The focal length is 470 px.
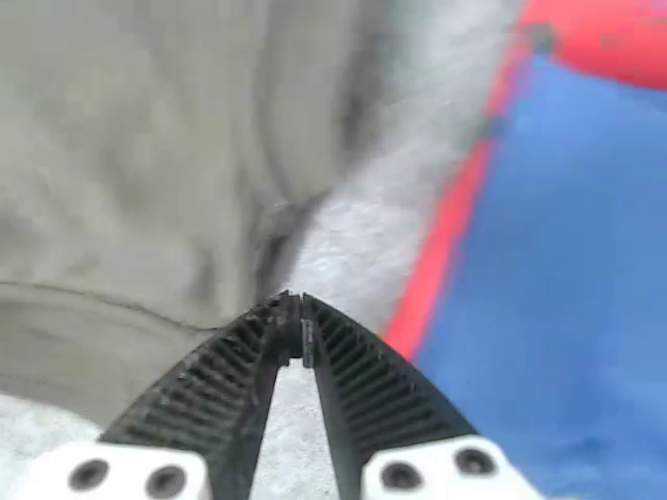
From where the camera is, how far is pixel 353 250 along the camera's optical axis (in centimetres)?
16.4

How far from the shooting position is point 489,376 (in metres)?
0.143

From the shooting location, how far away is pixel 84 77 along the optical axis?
140 millimetres

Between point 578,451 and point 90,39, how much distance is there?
0.622ft

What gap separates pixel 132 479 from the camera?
0.071m

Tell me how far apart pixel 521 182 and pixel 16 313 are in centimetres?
19.0

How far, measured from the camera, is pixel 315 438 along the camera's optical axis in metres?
0.214

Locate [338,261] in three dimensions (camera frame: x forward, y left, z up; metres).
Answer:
(0.167, -0.004, -0.006)

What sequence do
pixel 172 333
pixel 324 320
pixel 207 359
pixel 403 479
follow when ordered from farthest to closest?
pixel 172 333 → pixel 324 320 → pixel 207 359 → pixel 403 479

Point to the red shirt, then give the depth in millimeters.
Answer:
(447,250), 141 millimeters

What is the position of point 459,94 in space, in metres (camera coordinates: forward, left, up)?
(0.136, -0.038, 0.043)

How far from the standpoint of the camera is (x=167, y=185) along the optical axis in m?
0.156

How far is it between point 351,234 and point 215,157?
0.168 feet

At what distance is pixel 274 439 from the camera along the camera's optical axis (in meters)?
0.216

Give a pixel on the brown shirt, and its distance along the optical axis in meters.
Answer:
(134,157), 0.152 meters

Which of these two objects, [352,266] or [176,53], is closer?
[176,53]

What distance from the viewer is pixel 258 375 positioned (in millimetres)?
101

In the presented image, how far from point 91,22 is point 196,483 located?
12.5 centimetres

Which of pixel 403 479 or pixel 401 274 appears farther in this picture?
pixel 401 274
